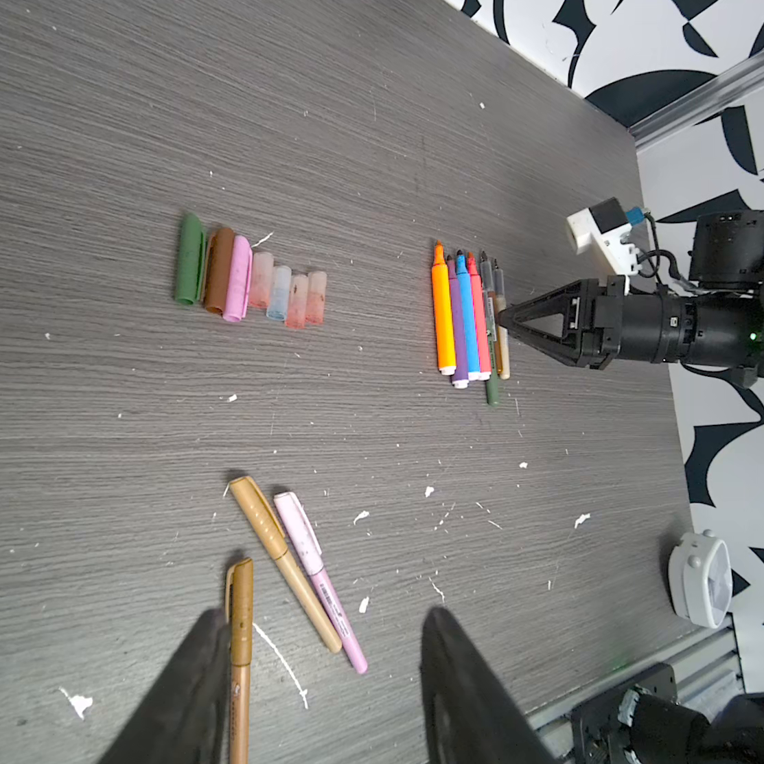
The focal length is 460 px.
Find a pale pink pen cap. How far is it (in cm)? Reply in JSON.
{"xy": [239, 274], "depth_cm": 32.3}
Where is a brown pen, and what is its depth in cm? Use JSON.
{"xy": [244, 486], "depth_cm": 30.4}
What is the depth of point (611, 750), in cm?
45.7
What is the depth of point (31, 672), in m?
0.239
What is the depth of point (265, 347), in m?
0.340
